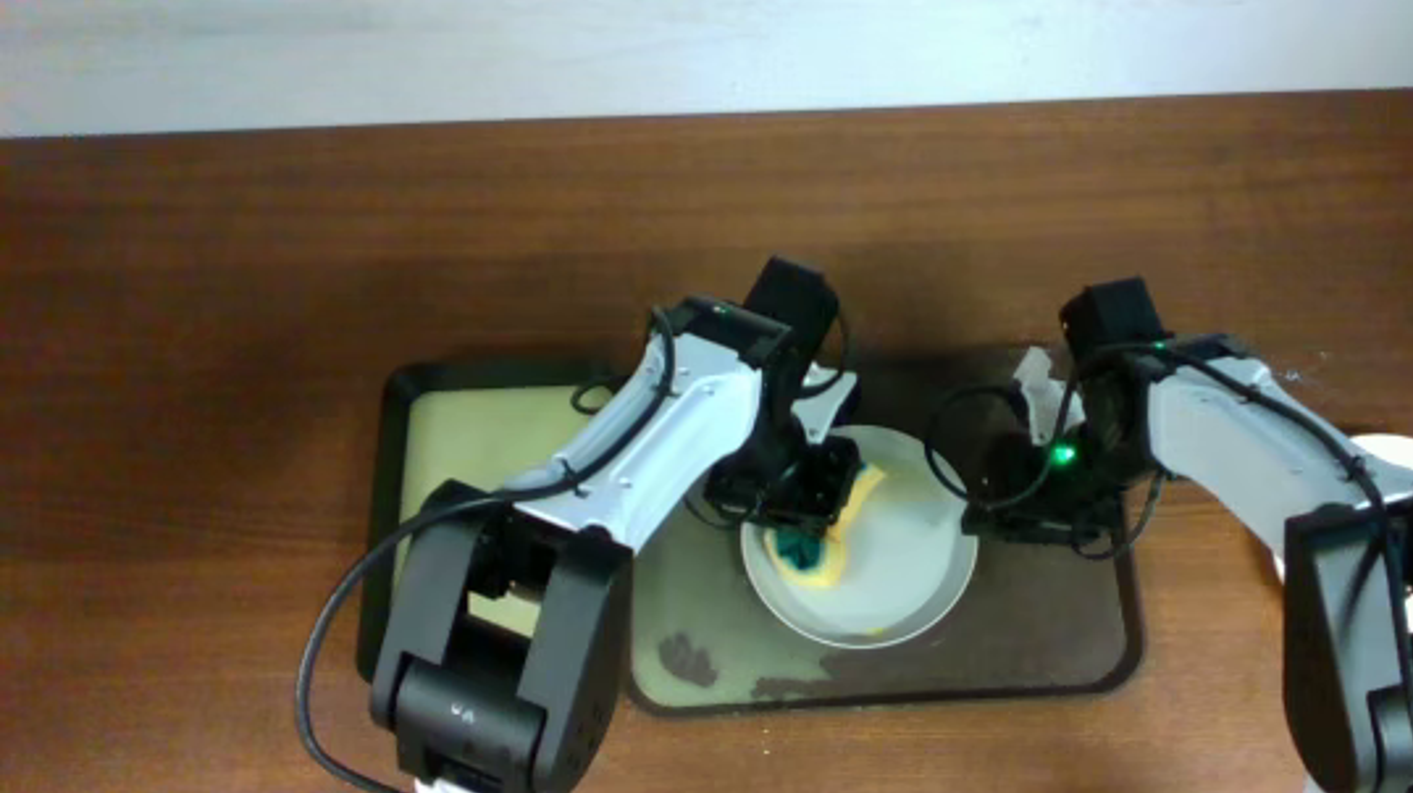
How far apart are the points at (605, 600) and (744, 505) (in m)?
0.34
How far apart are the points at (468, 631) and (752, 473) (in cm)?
28.2
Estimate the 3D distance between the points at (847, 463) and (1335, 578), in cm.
38.9
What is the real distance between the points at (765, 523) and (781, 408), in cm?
16.1
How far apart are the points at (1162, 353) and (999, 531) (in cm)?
19.7
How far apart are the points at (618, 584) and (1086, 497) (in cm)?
40.9
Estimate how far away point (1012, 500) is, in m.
0.82
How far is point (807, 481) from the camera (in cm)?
81.5
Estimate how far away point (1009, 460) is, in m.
0.83
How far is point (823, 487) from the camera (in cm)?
82.0
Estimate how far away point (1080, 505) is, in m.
0.82
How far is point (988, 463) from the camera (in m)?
0.87
